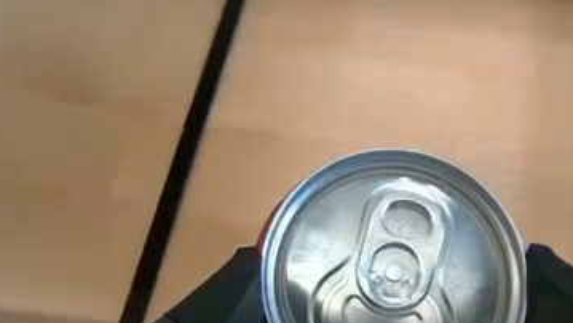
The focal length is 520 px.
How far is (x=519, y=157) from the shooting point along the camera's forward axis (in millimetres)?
227

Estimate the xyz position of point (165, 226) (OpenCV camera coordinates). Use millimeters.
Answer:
(-56, 31, 252)

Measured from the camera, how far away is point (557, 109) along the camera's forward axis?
23.1 centimetres

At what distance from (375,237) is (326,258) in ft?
0.033

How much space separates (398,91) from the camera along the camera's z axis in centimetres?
25.2

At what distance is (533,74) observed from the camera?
0.788 ft

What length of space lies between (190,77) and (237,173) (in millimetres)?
61

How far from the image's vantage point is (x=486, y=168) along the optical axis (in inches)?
9.00

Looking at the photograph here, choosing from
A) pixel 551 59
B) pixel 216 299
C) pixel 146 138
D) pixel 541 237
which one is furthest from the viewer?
pixel 146 138

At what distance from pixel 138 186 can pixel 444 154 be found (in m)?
0.148

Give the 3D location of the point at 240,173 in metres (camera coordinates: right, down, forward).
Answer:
(-0.021, 0.006, 0.254)

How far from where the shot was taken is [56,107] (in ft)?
0.955

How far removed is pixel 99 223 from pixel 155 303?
0.050 metres

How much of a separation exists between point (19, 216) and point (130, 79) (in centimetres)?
8.7

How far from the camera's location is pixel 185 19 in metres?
0.295

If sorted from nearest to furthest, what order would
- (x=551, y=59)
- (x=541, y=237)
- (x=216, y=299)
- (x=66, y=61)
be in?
(x=216, y=299) → (x=541, y=237) → (x=551, y=59) → (x=66, y=61)

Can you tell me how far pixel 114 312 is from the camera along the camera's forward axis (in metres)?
0.242

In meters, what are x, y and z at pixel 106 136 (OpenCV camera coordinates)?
(-0.091, -0.012, 0.278)

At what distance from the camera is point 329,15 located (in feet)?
0.907

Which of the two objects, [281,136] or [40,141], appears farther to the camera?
[40,141]

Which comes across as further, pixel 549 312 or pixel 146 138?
pixel 146 138

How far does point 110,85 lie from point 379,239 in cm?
22.8

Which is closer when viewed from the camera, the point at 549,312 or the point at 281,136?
the point at 549,312
